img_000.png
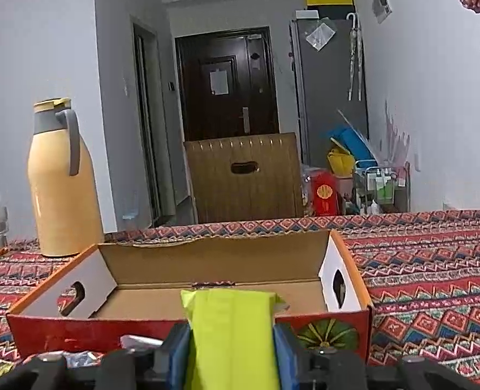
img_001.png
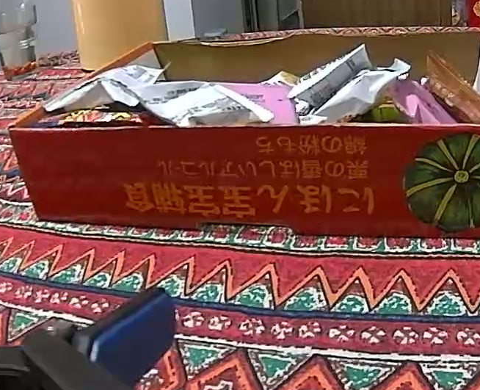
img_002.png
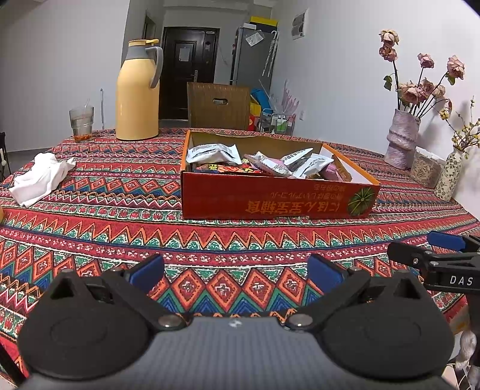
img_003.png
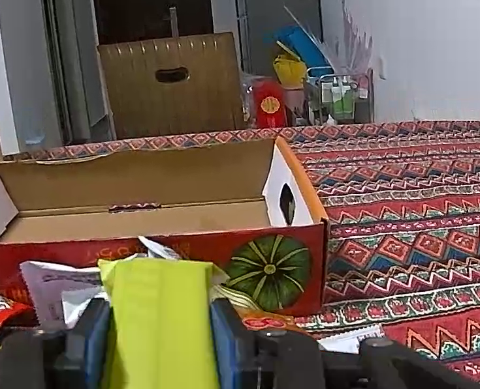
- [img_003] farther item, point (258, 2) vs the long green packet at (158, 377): point (258, 2)
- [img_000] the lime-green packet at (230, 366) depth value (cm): 11
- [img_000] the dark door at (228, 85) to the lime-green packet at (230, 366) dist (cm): 502
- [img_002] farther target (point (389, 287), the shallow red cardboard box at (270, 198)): shallow red cardboard box at (270, 198)
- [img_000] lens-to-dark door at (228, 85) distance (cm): 492
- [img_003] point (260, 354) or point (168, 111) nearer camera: point (260, 354)
